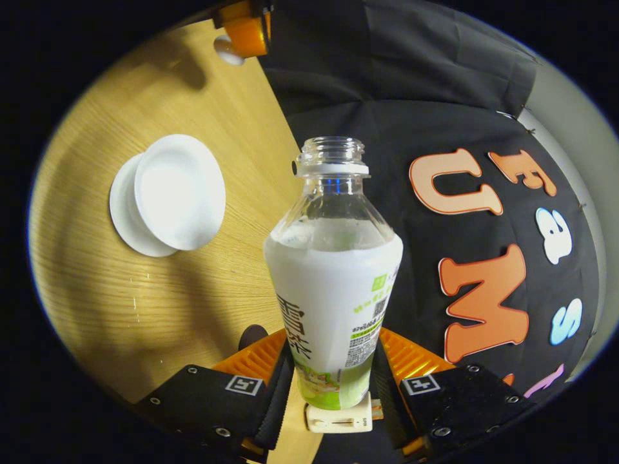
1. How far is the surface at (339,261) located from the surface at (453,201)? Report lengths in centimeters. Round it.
62 cm.
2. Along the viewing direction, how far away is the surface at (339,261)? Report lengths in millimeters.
71 mm.
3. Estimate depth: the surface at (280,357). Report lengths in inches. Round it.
4 in.
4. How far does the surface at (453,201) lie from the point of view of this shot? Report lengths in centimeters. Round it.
51 cm.
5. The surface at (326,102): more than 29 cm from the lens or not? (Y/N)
Y.
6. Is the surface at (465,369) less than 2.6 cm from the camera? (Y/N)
N.
